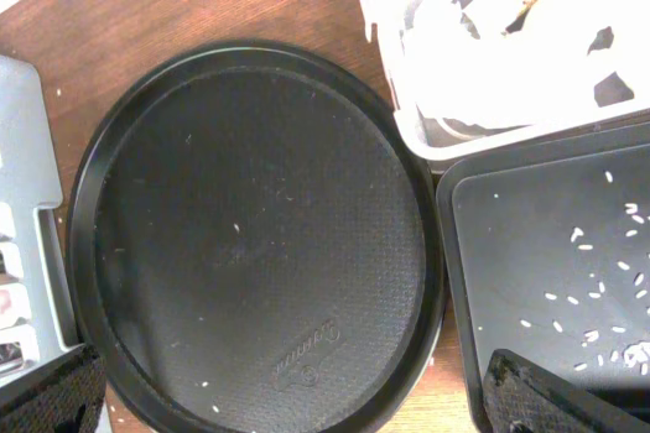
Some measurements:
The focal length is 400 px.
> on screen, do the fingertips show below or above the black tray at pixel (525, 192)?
Below.
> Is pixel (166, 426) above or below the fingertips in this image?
Below.
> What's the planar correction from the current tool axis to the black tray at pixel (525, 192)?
Right 15.6 centimeters / down 2.3 centimeters.
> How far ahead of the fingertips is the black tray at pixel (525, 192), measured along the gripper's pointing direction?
18.3 centimeters.
